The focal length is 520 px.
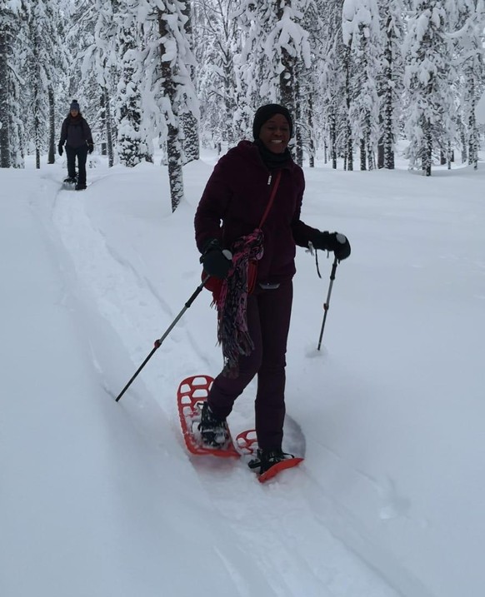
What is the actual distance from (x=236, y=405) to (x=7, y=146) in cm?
2077

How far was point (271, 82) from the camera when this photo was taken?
14.1 m

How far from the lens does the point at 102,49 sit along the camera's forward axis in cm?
2406

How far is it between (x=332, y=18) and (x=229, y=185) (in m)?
29.1

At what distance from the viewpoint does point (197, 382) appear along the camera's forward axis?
16.3 ft

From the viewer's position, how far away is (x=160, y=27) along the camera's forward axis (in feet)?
36.1

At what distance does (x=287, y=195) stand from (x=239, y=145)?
46 cm

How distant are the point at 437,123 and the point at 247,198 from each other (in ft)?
83.5

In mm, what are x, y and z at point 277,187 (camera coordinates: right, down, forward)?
(227, -727, 3396)

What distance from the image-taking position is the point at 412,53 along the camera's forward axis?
2398cm

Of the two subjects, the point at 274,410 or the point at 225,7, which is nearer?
the point at 274,410

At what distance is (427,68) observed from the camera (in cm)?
2366

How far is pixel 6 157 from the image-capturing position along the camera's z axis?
70.9 feet

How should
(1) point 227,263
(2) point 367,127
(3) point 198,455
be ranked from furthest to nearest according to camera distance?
(2) point 367,127
(3) point 198,455
(1) point 227,263

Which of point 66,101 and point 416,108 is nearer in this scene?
point 416,108

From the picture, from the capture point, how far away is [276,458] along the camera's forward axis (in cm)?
360

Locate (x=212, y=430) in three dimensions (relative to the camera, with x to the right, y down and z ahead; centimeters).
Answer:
(-22, 96, 379)

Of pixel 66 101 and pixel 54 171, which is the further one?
pixel 66 101

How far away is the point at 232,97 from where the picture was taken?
28922 millimetres

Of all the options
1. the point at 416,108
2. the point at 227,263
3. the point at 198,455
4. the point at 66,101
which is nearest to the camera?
the point at 227,263

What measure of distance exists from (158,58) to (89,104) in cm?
2962

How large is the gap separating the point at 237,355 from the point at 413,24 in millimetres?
24962

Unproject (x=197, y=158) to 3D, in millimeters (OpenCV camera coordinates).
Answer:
(-1775, -5574, 20625)
